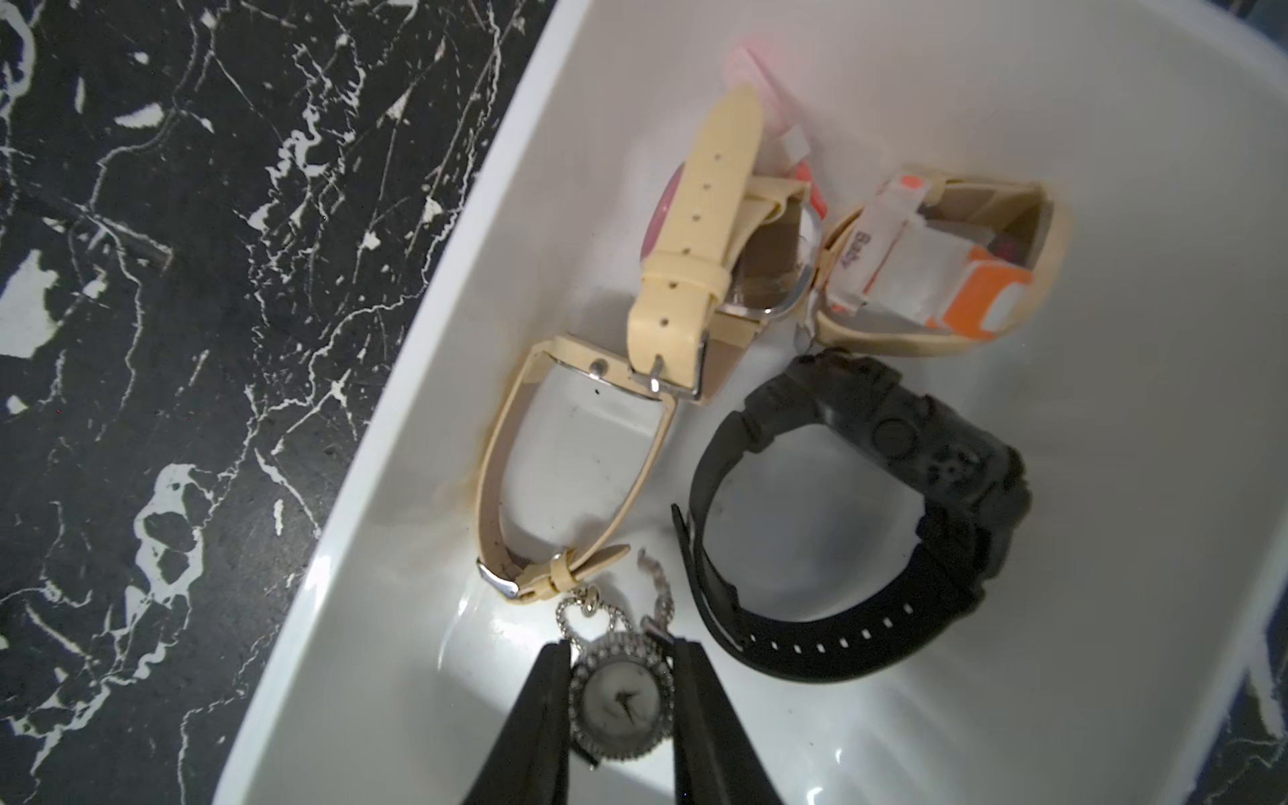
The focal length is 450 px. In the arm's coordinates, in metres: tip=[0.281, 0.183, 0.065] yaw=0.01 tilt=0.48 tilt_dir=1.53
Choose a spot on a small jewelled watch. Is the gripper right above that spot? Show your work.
Small jewelled watch: pixel (619, 704)
Spot straight below the gripper: (651, 667)
Error right in the picture: about -0.007 m
Error up in the picture: about -0.002 m
Picture right, in the arm's axes = (cos(yaw), sin(yaw)) = (cos(0.01), sin(0.01)) = (1.000, 0.010)
Picture up, in the arm's axes = (-sin(yaw), cos(yaw)) = (-0.010, 1.000)
Move = error right * picture right + error up * picture up = -0.007 * (1.000, 0.010) + (-0.002) * (-0.010, 1.000) = (-0.007, -0.002) m
Goal = tip + move = (0.281, 0.183) + (-0.007, -0.002) = (0.274, 0.181) m
Distance to move = sqrt((-0.007)^2 + (-0.002)^2) = 0.007 m
Lined up (within 0.02 m)? 0.007 < 0.02, so yes
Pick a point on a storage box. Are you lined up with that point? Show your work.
Storage box: pixel (417, 445)
Spot straight below the gripper: (651, 667)
Error right in the picture: about -0.048 m
Error up in the picture: about 0.042 m
Picture right, in the arm's axes = (cos(yaw), sin(yaw)) = (cos(0.01), sin(0.01)) = (1.000, 0.010)
Picture up, in the arm's axes = (-sin(yaw), cos(yaw)) = (-0.010, 1.000)
Move = error right * picture right + error up * picture up = -0.048 * (1.000, 0.010) + 0.042 * (-0.010, 1.000) = (-0.048, 0.042) m
Goal = tip + move = (0.281, 0.183) + (-0.048, 0.042) = (0.233, 0.225) m
Distance to move = sqrt((-0.048)^2 + 0.042^2) = 0.064 m
Lined up (within 0.02 m)? 0.064 >= 0.02, so no
